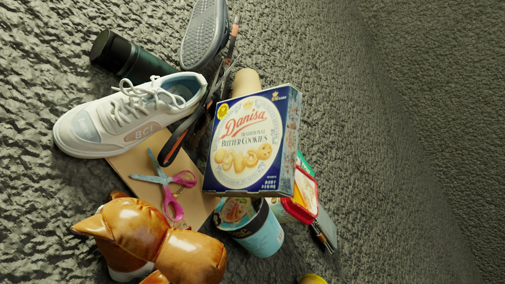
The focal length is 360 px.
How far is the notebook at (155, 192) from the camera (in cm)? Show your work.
Opposite edges: (134, 147), (199, 229)
Physical size across the view ≈ 17.9 cm
Size in the image = √((199 - 134)² + (229 - 147)²) = 105 px
Distance = focal length × physical size / size in the image = 360 × 17.9 / 105 = 61.4 cm
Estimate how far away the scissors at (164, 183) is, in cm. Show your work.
Opposite edges: (129, 176), (184, 212)
Physical size across the view ≈ 10.9 cm
Size in the image = √((184 - 129)² + (212 - 176)²) = 66 px
Distance = focal length × physical size / size in the image = 360 × 10.9 / 66 = 59.5 cm
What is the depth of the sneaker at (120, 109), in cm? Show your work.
Opposite edges: (62, 151), (197, 72)
Physical size across the view ≈ 23.4 cm
Size in the image = √((197 - 62)² + (151 - 72)²) = 156 px
Distance = focal length × physical size / size in the image = 360 × 23.4 / 156 = 54.0 cm
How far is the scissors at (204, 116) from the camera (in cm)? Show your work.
Opposite edges: (242, 53), (164, 167)
Physical size across the view ≈ 23.0 cm
Size in the image = √((242 - 164)² + (167 - 53)²) = 138 px
Distance = focal length × physical size / size in the image = 360 × 23.0 / 138 = 60.0 cm
